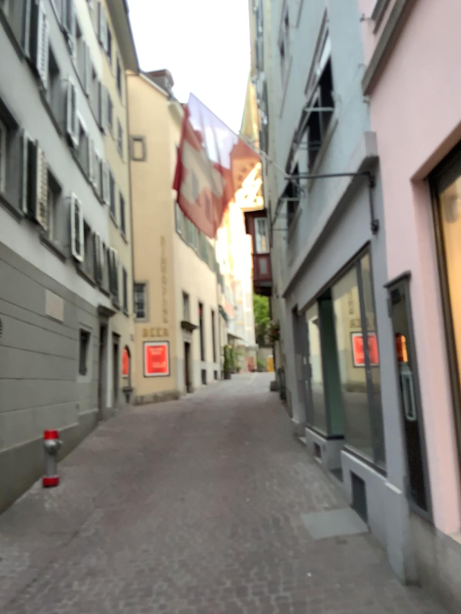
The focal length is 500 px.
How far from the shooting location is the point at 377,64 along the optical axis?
3783 millimetres

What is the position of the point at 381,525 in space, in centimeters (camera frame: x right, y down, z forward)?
(115, 169, 387)

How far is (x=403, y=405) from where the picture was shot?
337 cm

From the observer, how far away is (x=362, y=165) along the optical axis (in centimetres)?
416

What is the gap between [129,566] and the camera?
4.21m

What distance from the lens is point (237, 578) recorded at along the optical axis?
3.74m

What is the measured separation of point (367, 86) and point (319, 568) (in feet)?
12.3

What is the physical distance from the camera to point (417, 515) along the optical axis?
3.19m

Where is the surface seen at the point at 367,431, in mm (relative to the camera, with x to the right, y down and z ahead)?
(1213, 1130, 4496)

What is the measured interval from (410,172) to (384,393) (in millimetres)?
1631

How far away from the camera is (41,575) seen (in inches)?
164

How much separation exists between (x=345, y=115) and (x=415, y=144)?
1.66 meters

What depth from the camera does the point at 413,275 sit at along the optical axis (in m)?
3.16

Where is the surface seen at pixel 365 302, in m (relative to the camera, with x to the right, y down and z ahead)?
(1.12, -0.03, 4.22)

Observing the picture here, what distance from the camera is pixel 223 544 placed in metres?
4.42
